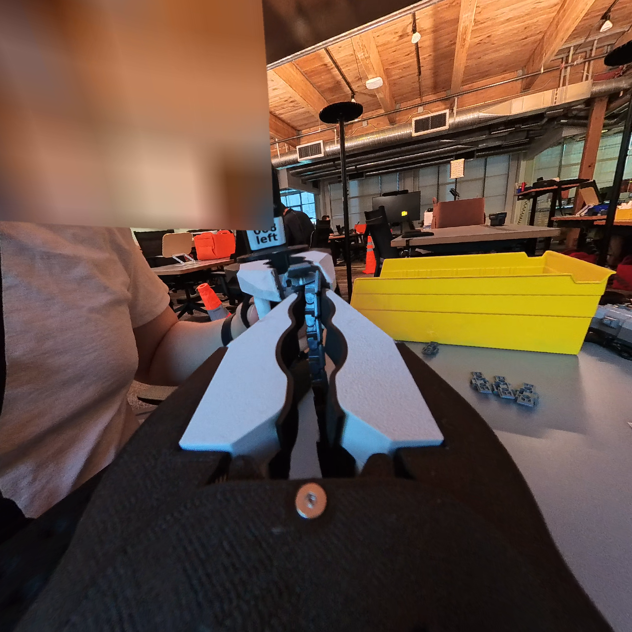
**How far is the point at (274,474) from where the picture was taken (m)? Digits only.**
0.20

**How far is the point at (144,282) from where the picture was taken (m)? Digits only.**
0.33

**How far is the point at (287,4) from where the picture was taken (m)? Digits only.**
2.45

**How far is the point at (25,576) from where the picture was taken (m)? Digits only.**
0.13

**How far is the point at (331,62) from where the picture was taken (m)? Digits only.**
3.93

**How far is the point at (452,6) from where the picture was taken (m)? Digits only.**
3.30

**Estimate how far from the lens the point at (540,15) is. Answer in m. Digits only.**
3.60

